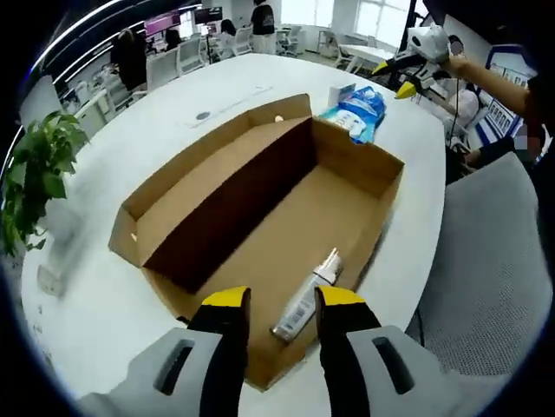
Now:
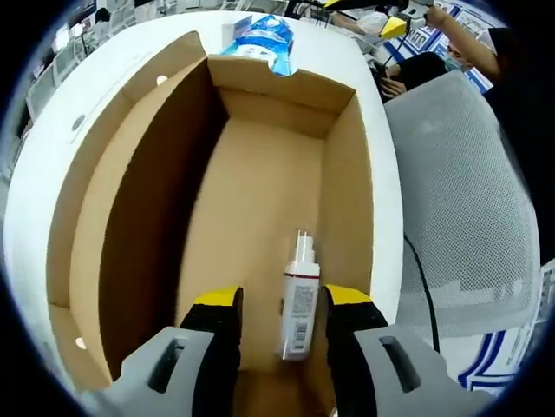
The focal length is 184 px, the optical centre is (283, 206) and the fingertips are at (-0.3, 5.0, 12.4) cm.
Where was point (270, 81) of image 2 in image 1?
[348, 145]
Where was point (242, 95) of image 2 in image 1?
[329, 150]
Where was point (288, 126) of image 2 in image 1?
[355, 182]
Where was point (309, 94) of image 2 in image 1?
[373, 161]
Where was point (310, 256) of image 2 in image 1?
[334, 267]
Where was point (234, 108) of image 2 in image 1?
[322, 157]
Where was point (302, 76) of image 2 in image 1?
[369, 147]
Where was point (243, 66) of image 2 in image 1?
[332, 130]
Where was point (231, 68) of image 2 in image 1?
[325, 129]
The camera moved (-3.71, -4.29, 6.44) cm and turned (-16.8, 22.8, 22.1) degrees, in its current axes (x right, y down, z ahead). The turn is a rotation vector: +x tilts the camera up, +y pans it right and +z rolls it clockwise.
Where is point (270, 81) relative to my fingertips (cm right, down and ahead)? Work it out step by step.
Same point in image 1: (348, 145)
Lens distortion: too large to triangulate
Estimated depth ≈ 14.7 cm
Right of the camera ≈ -1.3 cm
Down from the camera ≈ -12.0 cm
Offset = (right, down, depth) - fingertips = (-1.3, -12.0, 14.7) - (-0.3, 5.0, 12.4) = (-1.0, -17.0, 2.3) cm
Between the fingers? no
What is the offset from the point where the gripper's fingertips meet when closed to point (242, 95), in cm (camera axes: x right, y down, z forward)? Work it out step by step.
Same point in image 1: (329, 150)
Lens distortion: too large to triangulate
Estimated depth ≈ 16.8 cm
Right of the camera ≈ -4.4 cm
Down from the camera ≈ -11.8 cm
Offset = (right, down, depth) - fingertips = (-4.4, -11.8, 16.8) - (-0.3, 5.0, 12.4) = (-4.1, -16.8, 4.4) cm
Between the fingers? no
